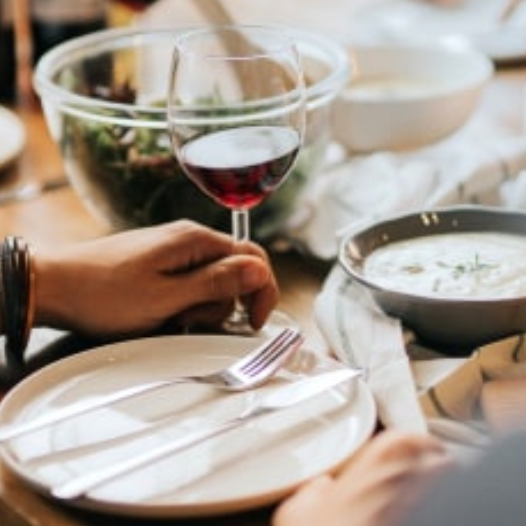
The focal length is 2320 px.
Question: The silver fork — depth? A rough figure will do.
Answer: 5 ft

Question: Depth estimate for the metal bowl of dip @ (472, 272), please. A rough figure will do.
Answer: 5 ft

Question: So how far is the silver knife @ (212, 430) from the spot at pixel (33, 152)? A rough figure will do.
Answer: 2 ft

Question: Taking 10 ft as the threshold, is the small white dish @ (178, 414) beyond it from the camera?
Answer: No

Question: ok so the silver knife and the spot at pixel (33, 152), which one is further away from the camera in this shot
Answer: The spot at pixel (33, 152)

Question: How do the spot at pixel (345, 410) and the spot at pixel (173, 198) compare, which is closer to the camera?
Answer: The spot at pixel (345, 410)

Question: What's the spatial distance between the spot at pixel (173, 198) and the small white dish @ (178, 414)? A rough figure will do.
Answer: 1 ft

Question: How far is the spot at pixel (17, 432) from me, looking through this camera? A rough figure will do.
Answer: 4 ft

